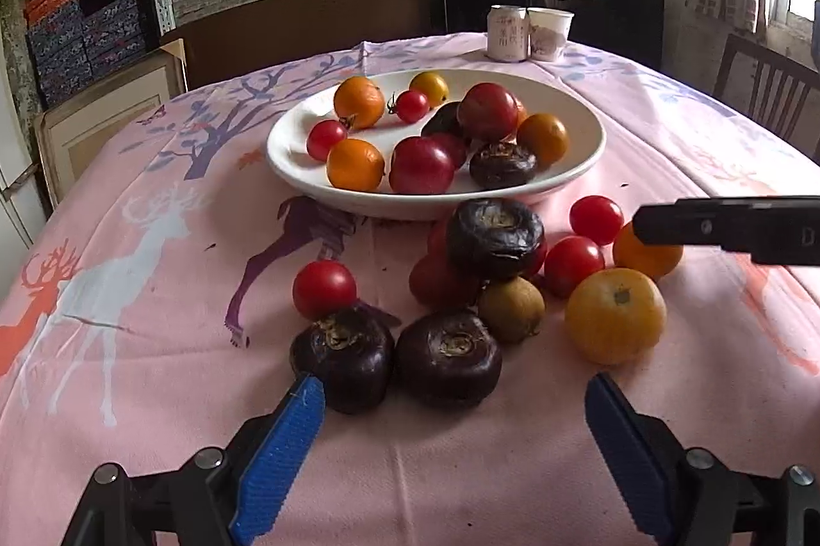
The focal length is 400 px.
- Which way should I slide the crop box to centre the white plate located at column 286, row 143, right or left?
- left
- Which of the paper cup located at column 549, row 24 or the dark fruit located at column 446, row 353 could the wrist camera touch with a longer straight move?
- the paper cup
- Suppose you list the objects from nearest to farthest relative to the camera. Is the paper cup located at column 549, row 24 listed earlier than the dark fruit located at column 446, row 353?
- no
